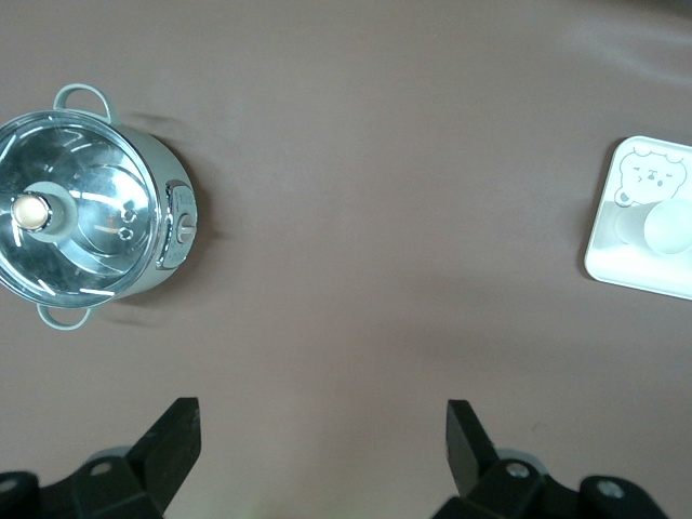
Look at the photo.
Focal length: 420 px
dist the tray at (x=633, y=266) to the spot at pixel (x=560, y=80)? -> 30.4 centimeters
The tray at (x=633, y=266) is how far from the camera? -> 64.3 centimeters
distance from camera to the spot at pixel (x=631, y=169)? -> 62.4 centimeters
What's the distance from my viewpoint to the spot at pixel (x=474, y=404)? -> 67.6 centimeters
